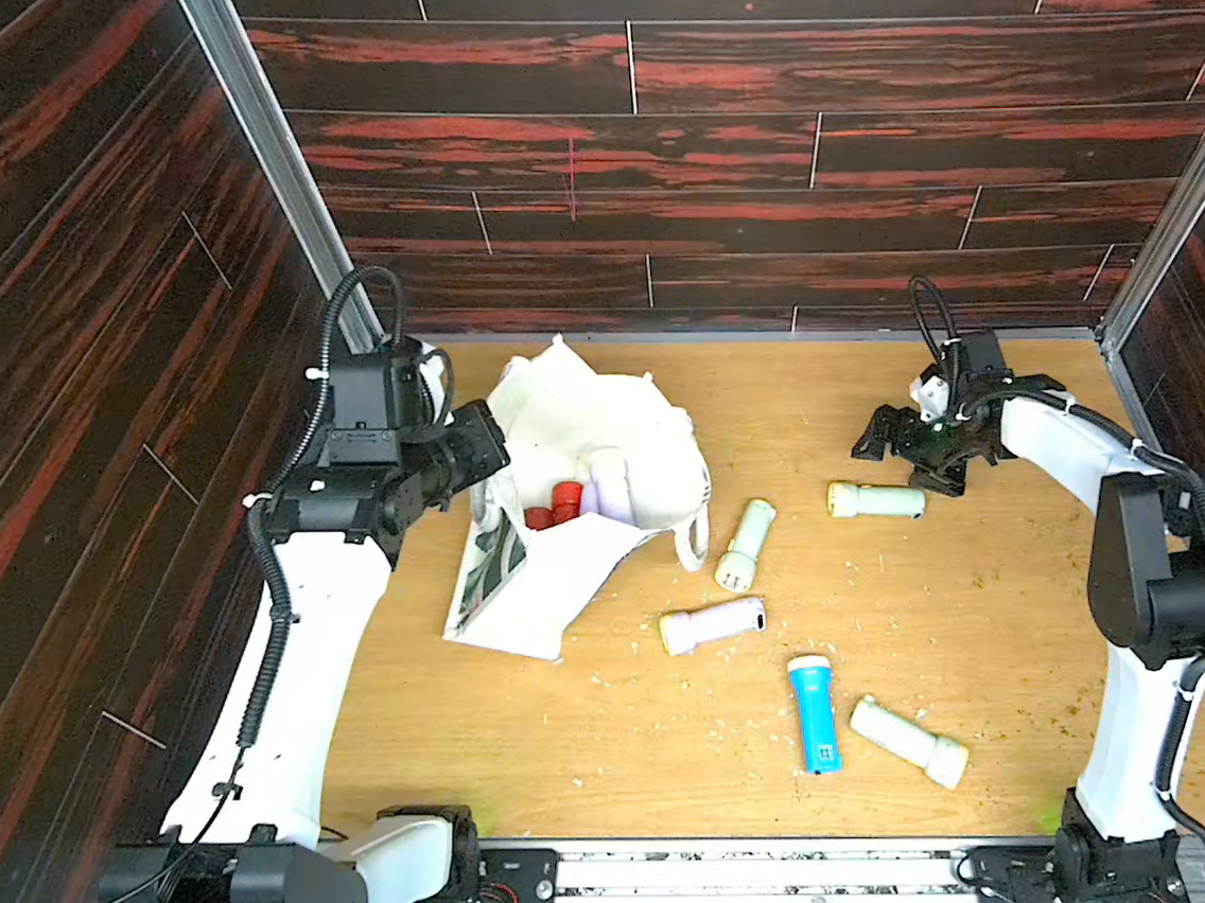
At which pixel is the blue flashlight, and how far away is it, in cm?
(813, 688), 84.6 cm
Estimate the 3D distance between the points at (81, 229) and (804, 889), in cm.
91.0
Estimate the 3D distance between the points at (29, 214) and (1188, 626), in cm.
95.9
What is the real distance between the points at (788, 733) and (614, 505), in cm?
32.1
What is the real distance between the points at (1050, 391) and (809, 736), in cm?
43.4
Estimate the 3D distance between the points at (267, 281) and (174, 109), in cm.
22.5
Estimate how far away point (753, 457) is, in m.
1.075
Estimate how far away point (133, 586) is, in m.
0.767
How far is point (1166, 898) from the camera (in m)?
0.741
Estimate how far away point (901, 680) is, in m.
0.884
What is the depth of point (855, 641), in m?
0.914
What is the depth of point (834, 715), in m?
0.847
